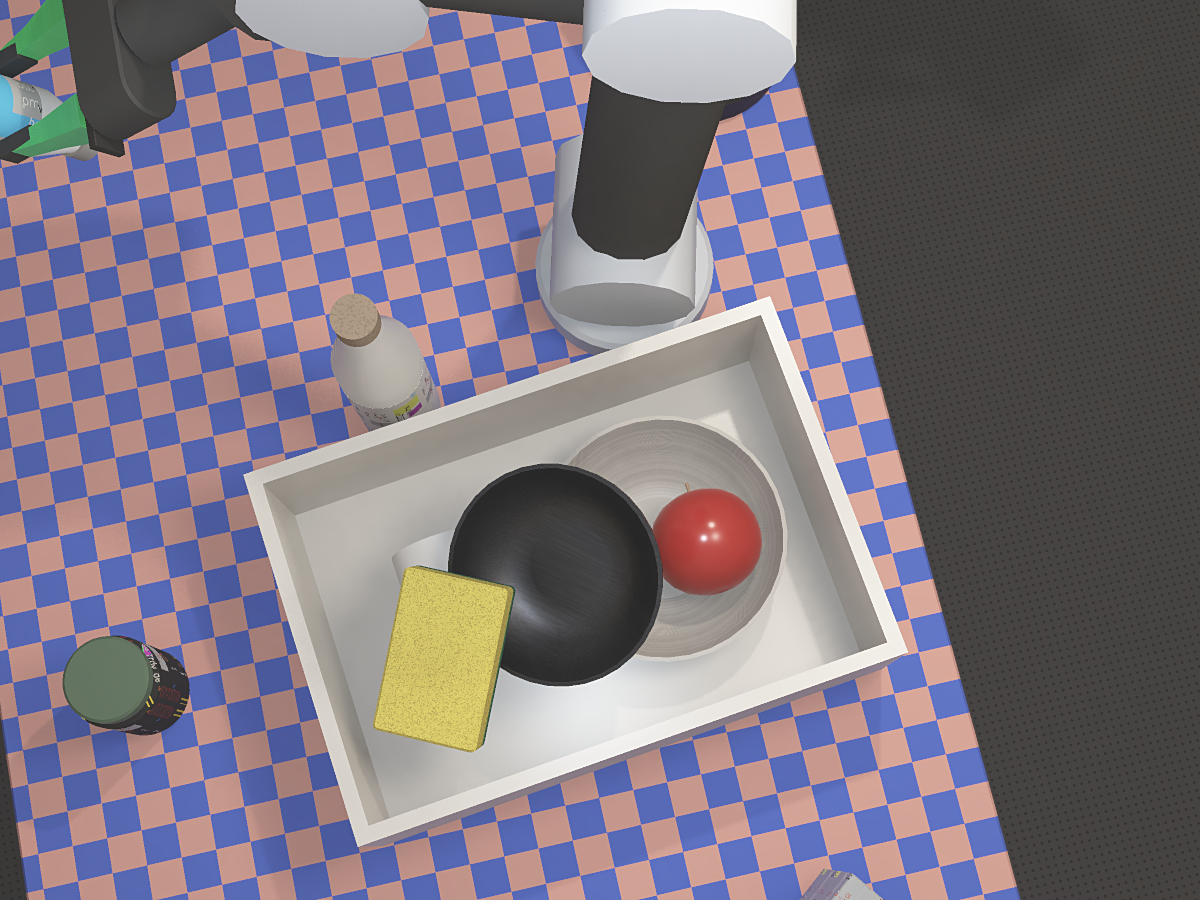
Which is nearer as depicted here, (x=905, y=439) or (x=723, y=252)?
(x=723, y=252)

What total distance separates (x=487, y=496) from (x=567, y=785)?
231 millimetres

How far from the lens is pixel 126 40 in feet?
3.149

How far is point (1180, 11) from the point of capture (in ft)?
6.754

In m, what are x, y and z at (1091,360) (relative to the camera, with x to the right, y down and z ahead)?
(0.567, -0.103, 1.964)

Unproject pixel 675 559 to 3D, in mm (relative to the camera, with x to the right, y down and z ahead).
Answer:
(52, 76, 1182)

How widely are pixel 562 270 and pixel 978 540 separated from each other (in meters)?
0.904

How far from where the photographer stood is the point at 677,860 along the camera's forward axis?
121.0cm

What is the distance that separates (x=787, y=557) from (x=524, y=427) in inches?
8.49

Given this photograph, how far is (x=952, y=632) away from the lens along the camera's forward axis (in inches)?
74.68

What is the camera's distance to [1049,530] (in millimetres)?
1921

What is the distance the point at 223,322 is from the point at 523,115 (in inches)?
11.16

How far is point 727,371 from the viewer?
4.219 feet

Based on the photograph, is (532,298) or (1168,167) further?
(1168,167)

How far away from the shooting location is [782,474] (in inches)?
49.92

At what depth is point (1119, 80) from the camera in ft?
6.693

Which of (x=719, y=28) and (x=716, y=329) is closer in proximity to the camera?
(x=719, y=28)
